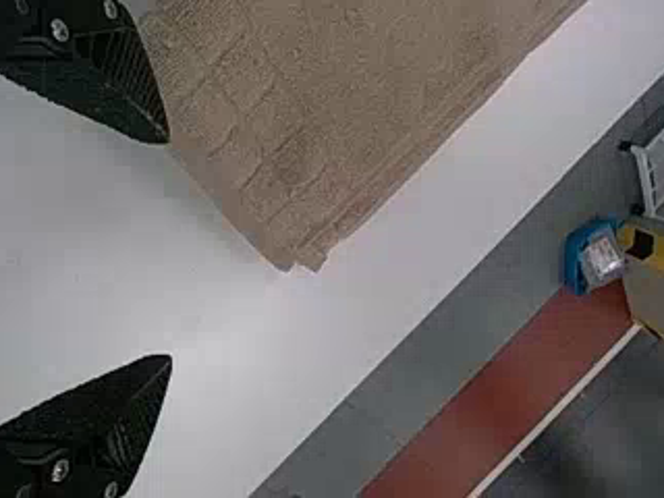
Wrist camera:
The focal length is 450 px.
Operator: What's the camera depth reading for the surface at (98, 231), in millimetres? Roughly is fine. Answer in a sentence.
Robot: The camera sees the surface at (98, 231) at a depth of 239 mm.
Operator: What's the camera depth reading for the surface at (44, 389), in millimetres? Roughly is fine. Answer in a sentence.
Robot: The camera sees the surface at (44, 389) at a depth of 261 mm.
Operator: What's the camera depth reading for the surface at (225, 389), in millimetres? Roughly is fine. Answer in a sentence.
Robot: The camera sees the surface at (225, 389) at a depth of 319 mm.
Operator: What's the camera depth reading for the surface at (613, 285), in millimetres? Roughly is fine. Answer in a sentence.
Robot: The camera sees the surface at (613, 285) at a depth of 2210 mm.
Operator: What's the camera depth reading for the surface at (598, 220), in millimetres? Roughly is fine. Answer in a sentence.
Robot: The camera sees the surface at (598, 220) at a depth of 1849 mm.
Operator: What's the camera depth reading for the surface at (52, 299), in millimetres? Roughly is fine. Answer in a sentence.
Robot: The camera sees the surface at (52, 299) at a depth of 243 mm.
